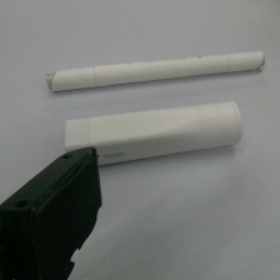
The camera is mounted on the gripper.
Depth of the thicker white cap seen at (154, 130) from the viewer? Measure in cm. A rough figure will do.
13 centimetres, roughly.
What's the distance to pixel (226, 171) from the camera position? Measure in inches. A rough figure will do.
5 inches, roughly.
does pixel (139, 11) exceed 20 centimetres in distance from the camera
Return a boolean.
True
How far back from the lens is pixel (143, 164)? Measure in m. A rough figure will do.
About 0.15 metres from the camera.
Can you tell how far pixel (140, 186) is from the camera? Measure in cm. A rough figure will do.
14 centimetres from the camera.
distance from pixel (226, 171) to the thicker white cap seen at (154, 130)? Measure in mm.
Looks like 45 millimetres.
